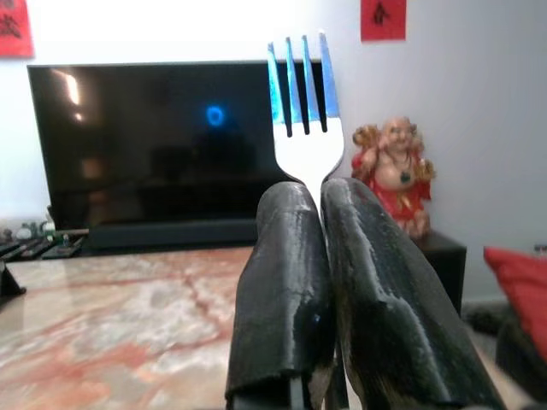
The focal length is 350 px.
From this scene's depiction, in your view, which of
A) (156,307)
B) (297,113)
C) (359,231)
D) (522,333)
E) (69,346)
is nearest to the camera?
(359,231)

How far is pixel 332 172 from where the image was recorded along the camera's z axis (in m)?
0.108

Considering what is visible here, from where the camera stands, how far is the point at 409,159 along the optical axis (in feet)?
4.508

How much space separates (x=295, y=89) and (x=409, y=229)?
135.4 cm

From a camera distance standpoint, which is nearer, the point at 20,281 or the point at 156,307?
the point at 156,307

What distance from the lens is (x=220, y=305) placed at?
527 mm

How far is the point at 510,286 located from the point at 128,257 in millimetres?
927

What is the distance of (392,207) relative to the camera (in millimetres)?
1367

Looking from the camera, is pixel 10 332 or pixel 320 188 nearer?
pixel 320 188

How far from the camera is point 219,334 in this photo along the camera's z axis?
0.448 metres

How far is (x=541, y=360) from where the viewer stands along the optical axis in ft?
2.559

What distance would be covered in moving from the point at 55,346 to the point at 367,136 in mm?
1245

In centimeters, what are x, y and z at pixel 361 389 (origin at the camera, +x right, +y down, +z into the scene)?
(1.7, 3.6, 6.6)

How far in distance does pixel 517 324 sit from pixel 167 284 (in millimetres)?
844

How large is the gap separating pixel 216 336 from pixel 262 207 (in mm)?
403

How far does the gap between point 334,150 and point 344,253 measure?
54 millimetres

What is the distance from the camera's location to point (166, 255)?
770 millimetres

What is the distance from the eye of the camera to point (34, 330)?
48.2 centimetres

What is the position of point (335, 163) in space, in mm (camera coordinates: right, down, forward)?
(20, -13, 110)

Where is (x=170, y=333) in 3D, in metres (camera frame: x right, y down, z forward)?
(-0.138, 0.173, 0.456)

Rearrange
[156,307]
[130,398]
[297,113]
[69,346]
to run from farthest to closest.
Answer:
1. [156,307]
2. [69,346]
3. [130,398]
4. [297,113]

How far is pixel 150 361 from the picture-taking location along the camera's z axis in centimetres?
40.2

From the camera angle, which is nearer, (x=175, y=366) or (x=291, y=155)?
(x=291, y=155)
